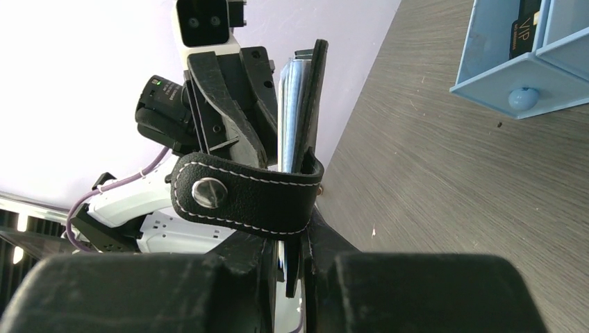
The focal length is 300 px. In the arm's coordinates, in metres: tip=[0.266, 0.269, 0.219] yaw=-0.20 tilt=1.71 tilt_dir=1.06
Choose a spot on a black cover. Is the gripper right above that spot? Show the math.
Black cover: pixel (267, 207)
Going straight down, the gripper lands at: (581, 305)
Error right in the picture ≈ 0.032 m (measured parallel to the ground, though from here the point appears left of the landing spot)
Error up in the picture ≈ -0.051 m (measured parallel to the ground, though from here the point appears above the landing spot)
Picture right, in the arm's axes = (cos(yaw), sin(yaw)) = (cos(-0.20), sin(-0.20)) = (0.980, -0.199)
Picture up, in the arm's axes = (-sin(yaw), cos(yaw)) = (0.199, 0.980)
Move = error right · picture right + error up · picture up = 0.032 · (0.980, -0.199) + (-0.051) · (0.199, 0.980) = (0.021, -0.056) m
Target = tip + move = (0.266, 0.269) + (0.021, -0.056) = (0.287, 0.213) m
Length of the move = √(0.021² + (-0.056)²) = 0.060 m
Lined up (within 0.02 m)? 0.060 ≥ 0.02, so no
